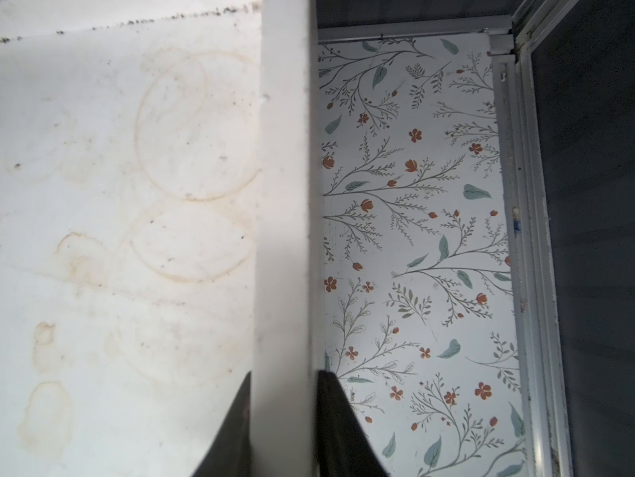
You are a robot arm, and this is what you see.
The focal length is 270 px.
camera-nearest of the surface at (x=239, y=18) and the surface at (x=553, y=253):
The surface at (x=239, y=18)
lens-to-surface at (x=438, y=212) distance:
35 centimeters
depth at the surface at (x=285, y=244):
8 centimeters
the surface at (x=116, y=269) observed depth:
11 centimeters
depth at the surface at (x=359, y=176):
36 centimeters
